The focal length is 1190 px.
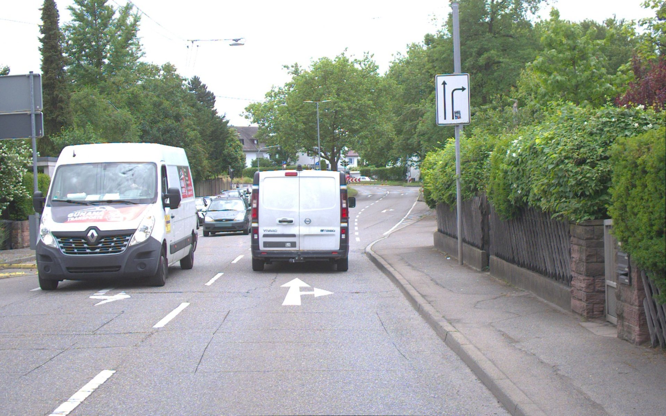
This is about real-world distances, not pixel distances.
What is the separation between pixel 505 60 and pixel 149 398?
177 feet

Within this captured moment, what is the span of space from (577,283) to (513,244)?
13.1 ft

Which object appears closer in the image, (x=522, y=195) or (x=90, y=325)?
(x=90, y=325)

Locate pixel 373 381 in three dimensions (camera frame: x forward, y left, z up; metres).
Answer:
(9.34, -0.33, -1.39)

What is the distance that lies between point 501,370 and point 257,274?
1259cm

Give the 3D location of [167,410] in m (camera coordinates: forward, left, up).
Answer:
(8.14, 1.12, -1.41)

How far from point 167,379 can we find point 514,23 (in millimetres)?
56507

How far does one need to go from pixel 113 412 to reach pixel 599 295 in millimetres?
5799

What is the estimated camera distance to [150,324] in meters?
13.3

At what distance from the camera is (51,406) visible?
26.8ft

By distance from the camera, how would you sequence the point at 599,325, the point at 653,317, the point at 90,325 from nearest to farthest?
the point at 653,317 → the point at 599,325 → the point at 90,325

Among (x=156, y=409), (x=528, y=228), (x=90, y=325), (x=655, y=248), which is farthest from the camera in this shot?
(x=528, y=228)

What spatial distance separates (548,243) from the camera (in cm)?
1477

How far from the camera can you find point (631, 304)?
10527 mm

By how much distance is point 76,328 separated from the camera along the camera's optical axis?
43.1 feet

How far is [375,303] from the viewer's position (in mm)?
16029

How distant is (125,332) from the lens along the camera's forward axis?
12.7 meters

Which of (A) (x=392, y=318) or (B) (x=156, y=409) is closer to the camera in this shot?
(B) (x=156, y=409)

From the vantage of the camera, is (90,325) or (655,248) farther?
(90,325)

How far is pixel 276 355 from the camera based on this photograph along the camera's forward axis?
35.5 feet

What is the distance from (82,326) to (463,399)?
609 centimetres

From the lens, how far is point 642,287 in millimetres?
10135

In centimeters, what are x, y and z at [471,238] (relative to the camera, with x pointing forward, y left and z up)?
(2272, -270, -66)
